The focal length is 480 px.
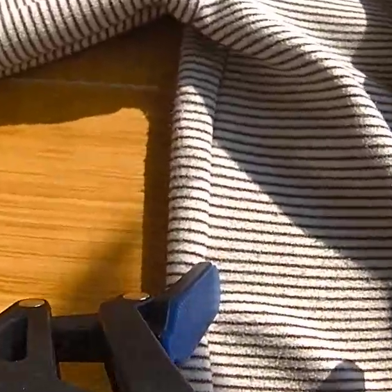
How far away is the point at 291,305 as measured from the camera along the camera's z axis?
0.165 metres

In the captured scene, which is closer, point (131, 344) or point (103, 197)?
point (131, 344)

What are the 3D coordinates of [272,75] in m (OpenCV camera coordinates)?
(0.029, -0.048, 0.185)

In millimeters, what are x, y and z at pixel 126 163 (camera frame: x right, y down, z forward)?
(-27, -12, 183)

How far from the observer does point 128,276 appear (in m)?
0.168

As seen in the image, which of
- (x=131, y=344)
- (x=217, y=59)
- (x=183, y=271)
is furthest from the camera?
(x=217, y=59)

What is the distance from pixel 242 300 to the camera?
165mm

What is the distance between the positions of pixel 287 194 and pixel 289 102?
3.7 cm

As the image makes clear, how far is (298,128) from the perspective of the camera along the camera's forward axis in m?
0.182

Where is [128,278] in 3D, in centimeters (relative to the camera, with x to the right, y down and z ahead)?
(-2.4, 2.9, 16.8)

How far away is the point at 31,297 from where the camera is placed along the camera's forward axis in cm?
16.2

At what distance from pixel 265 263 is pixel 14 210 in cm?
9.5

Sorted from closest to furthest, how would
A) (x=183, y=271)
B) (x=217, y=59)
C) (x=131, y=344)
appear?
(x=131, y=344) → (x=183, y=271) → (x=217, y=59)

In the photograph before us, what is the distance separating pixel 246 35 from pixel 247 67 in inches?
0.56

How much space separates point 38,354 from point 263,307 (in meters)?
0.096

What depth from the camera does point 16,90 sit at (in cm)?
19.0

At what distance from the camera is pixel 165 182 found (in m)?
0.183

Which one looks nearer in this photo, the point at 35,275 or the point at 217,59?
the point at 35,275

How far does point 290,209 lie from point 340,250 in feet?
0.079

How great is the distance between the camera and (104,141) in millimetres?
184

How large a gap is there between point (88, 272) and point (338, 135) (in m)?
0.106

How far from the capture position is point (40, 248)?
6.61 inches

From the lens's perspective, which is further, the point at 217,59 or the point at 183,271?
the point at 217,59
